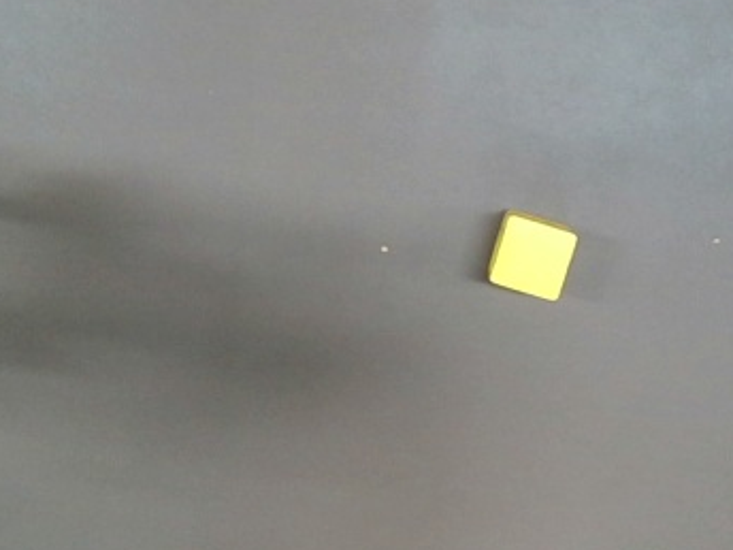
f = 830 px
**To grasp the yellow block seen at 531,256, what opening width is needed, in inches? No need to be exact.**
2

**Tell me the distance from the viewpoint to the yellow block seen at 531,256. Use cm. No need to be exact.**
58

